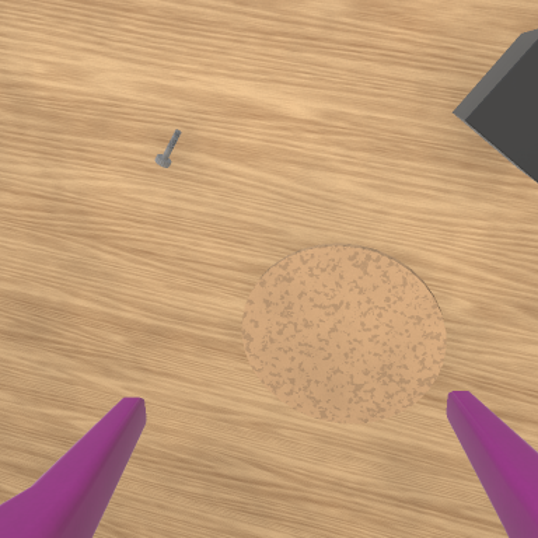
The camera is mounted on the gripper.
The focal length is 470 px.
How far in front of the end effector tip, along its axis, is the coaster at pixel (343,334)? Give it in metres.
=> 0.10 metres.
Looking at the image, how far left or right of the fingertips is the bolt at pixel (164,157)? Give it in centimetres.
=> Left by 6 centimetres.
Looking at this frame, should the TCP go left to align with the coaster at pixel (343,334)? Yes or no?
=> No.
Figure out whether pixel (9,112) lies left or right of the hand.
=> Left.
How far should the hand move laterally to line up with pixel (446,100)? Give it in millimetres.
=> Right by 62 millimetres.
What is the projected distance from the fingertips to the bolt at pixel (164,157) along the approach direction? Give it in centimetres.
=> 11 centimetres.
